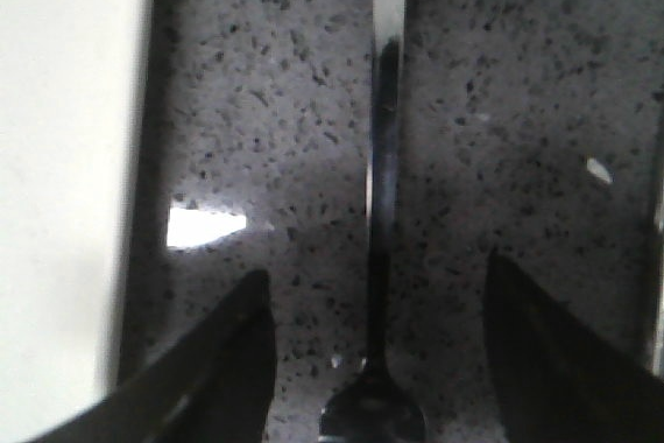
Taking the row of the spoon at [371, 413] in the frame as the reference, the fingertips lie above it.
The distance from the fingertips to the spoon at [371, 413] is 33 millimetres.
